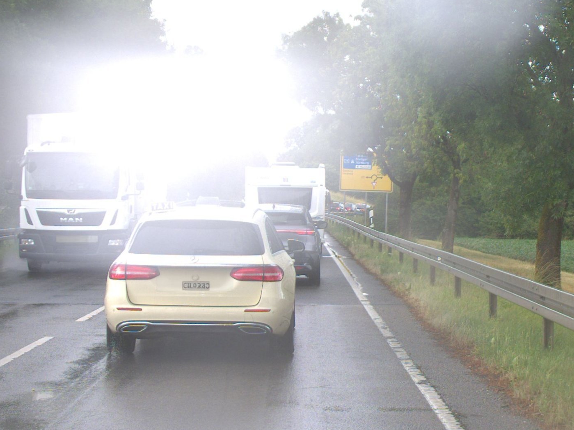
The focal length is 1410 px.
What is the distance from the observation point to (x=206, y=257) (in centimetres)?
1286

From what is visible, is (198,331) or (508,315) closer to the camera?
(198,331)

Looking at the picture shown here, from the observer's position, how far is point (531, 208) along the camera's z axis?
27464 millimetres

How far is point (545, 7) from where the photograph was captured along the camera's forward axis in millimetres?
26696

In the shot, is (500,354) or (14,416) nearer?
(14,416)

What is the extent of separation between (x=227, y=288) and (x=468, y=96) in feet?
60.2

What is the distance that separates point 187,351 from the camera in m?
12.9

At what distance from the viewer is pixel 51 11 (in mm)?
58802

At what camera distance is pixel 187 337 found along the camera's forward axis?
504 inches

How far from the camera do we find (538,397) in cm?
1062

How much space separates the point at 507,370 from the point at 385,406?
199 centimetres

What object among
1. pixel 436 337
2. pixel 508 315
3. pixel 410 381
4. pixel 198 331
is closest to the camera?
pixel 410 381

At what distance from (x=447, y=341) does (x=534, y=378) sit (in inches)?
160

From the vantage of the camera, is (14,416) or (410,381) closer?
(14,416)

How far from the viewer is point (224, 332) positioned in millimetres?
12799

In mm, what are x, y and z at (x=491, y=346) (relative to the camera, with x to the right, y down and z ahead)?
(1949, 1246, 13370)

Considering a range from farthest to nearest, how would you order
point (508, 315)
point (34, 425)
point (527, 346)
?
point (508, 315) > point (527, 346) > point (34, 425)

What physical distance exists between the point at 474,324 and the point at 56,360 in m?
5.02

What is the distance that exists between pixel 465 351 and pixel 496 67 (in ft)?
52.5

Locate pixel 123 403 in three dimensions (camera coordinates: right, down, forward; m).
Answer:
(-1.25, 1.44, 10.81)

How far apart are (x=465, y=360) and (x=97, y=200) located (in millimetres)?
17877

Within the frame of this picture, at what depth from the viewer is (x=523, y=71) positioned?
26.8 m

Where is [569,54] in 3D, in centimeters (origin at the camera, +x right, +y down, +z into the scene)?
(595, -336, 2948)
